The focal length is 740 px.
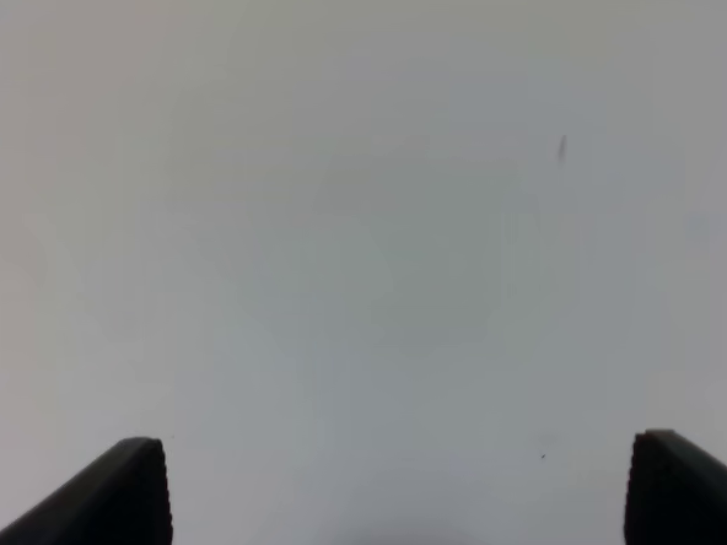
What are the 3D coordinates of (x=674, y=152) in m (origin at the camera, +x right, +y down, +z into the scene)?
(0.142, -0.055, 0.343)

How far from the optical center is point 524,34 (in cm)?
34.7

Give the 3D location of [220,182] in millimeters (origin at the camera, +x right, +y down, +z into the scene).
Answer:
(-68, -43, 355)

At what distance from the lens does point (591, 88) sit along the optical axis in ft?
1.134

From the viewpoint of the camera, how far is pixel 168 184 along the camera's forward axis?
14.04 inches

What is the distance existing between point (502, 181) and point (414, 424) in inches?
4.74

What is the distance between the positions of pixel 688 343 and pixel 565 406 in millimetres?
62

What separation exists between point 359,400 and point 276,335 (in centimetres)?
4.9

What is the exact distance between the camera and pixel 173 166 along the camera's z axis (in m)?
0.357

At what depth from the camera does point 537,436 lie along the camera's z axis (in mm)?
344

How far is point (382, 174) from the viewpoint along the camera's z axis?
35.1 cm

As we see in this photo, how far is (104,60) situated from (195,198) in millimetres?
79

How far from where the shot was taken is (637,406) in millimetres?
342

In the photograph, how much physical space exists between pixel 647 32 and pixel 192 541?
0.315 m

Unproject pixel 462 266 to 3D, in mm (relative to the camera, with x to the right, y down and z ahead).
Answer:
(46, -3, 348)

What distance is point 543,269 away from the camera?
1.135ft

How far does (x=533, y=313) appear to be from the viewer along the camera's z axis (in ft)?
1.134

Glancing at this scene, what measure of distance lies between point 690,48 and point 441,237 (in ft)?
0.466
